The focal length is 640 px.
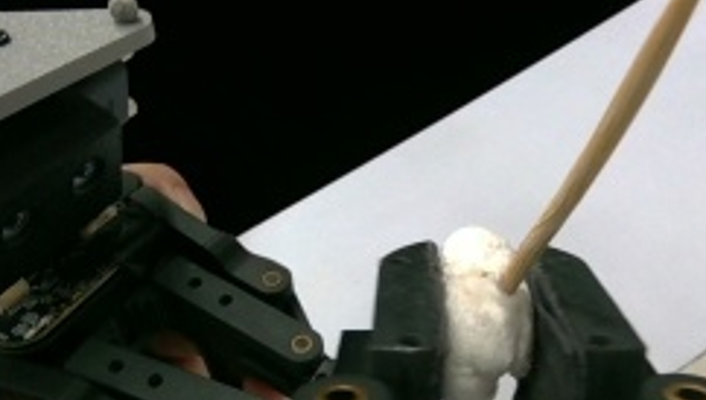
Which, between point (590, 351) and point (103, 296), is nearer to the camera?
point (590, 351)

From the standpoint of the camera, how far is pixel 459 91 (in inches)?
40.51

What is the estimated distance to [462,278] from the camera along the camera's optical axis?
0.336ft

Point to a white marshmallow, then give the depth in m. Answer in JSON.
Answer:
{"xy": [476, 313], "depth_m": 0.094}

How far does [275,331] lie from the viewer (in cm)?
15.4

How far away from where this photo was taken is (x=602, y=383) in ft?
0.231

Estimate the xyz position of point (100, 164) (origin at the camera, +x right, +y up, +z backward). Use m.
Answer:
(-0.058, 0.008, -0.156)

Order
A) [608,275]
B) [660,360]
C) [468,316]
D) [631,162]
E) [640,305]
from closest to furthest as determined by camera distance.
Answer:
[468,316] → [660,360] → [640,305] → [608,275] → [631,162]

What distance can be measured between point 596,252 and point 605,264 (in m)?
0.010

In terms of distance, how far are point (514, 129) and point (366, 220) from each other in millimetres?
120

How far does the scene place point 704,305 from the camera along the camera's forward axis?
235 mm

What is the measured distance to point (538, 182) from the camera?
36.6 centimetres

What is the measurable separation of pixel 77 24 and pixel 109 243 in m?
0.054

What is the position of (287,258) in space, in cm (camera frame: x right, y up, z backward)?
(-4.3, -4.0, -43.2)

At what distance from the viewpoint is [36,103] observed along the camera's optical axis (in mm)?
142

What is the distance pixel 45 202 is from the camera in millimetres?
145

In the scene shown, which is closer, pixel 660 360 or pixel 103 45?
pixel 103 45

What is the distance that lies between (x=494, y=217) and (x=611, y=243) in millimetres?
79
